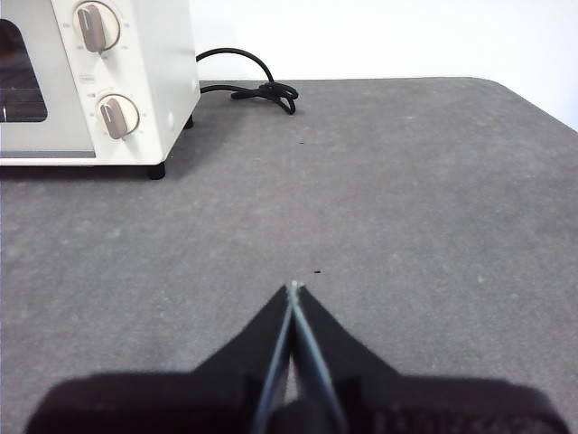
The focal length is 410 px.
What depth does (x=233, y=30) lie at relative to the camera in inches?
27.89

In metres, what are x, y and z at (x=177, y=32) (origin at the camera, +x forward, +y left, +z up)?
(0.450, 0.131, 0.202)

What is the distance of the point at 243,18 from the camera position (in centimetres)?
69.9

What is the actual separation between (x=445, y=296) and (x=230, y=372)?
0.820ft

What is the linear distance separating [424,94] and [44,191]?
56.9 cm

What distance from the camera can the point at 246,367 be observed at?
8.0cm

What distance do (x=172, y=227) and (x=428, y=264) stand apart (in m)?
0.220

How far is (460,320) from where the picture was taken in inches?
10.88

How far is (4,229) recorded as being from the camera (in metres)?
0.356

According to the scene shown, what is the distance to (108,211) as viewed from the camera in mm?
382

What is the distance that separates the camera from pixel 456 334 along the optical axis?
26.7 centimetres

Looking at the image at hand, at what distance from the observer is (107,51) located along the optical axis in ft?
1.118

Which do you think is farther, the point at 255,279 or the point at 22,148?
the point at 22,148

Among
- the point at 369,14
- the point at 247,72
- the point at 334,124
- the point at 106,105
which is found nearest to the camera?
the point at 106,105

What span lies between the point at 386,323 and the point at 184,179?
26.6 centimetres

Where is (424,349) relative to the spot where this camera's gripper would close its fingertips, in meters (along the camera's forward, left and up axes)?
(0.123, -0.081, -0.058)

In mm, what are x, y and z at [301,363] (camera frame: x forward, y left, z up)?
(106, -1, -38)

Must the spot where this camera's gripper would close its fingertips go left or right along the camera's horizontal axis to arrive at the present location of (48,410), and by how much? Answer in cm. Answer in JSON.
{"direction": "left", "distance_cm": 3.1}

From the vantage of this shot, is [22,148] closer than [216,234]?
No

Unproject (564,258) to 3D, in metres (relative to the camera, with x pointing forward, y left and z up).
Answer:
(0.331, -0.217, -0.034)

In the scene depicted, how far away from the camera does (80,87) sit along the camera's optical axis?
1.168 feet

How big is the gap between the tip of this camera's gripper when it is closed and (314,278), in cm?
17.7

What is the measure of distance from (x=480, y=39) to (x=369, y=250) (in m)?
0.575

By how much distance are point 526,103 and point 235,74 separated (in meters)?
0.495

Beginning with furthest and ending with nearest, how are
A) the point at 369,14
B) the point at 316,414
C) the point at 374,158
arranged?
1. the point at 369,14
2. the point at 374,158
3. the point at 316,414

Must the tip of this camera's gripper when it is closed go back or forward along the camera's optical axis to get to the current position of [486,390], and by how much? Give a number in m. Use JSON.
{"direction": "back", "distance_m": 0.078}
